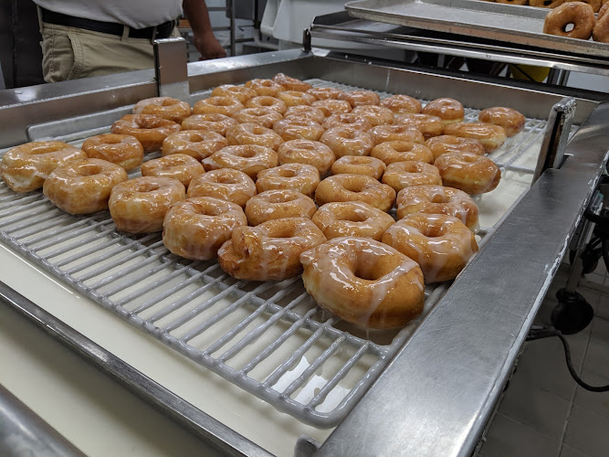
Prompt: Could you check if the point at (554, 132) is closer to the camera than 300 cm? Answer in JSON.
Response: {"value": true}

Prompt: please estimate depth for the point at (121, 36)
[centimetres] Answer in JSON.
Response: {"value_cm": 195.8}

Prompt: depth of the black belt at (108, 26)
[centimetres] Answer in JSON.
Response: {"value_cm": 192.5}

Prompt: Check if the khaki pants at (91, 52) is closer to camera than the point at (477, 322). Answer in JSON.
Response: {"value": false}

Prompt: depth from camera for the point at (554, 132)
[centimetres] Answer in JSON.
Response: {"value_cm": 129.8}

